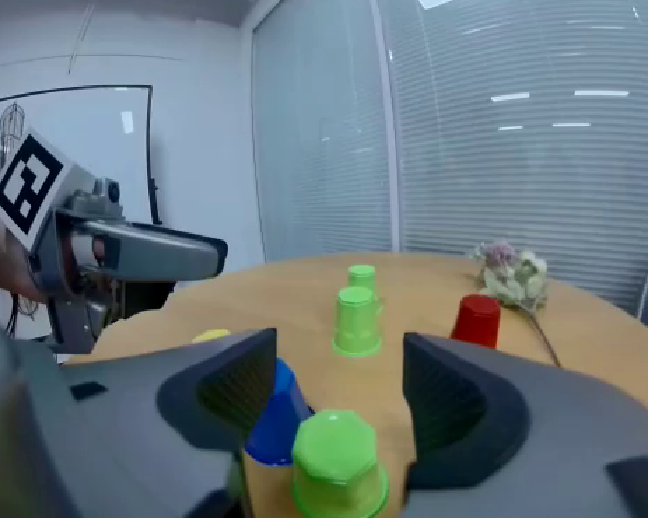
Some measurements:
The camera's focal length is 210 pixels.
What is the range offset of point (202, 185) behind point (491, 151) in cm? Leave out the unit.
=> 86.5
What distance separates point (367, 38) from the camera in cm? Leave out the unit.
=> 57.9
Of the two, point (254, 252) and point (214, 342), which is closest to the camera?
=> point (214, 342)
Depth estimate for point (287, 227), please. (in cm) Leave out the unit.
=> 128.8
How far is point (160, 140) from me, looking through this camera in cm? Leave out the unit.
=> 111.8
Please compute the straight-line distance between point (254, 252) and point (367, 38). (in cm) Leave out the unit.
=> 151.5
